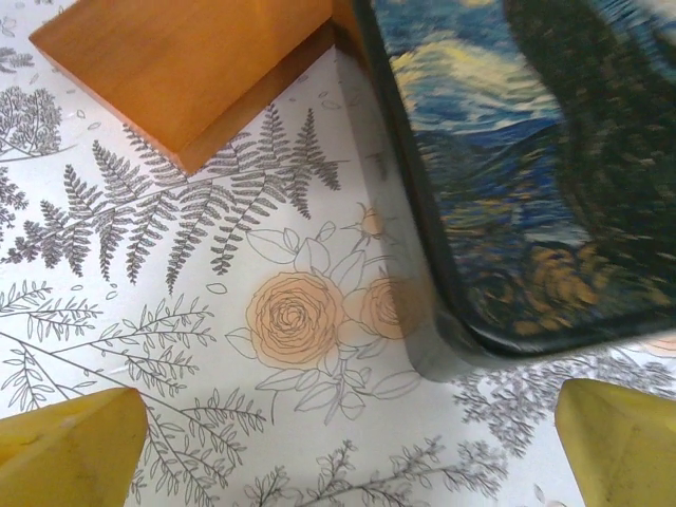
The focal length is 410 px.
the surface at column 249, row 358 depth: 16 cm.
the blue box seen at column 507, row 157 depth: 9 cm.
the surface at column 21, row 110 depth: 22 cm.
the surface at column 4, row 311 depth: 18 cm.
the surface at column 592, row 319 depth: 8 cm.
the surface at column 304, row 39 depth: 20 cm.
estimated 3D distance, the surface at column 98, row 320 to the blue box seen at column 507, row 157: 17 cm.
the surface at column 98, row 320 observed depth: 17 cm.
